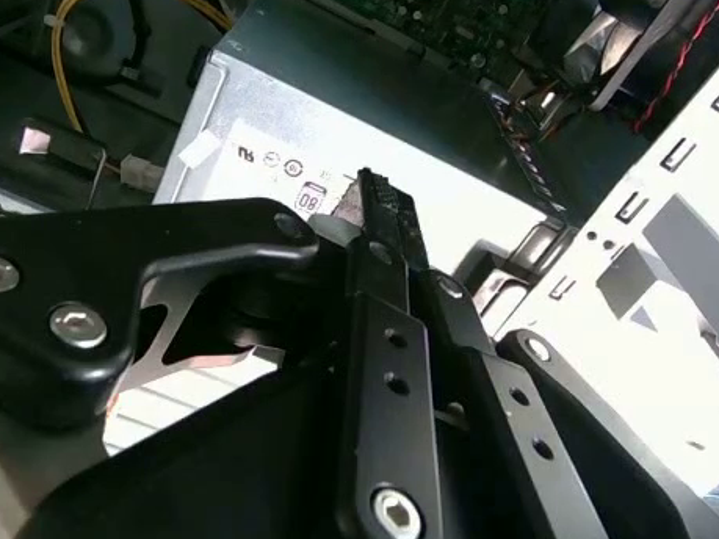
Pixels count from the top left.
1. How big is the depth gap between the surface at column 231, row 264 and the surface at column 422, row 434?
0.9 inches
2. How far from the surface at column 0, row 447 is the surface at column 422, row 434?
1.9 inches
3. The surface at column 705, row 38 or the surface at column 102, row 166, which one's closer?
the surface at column 705, row 38
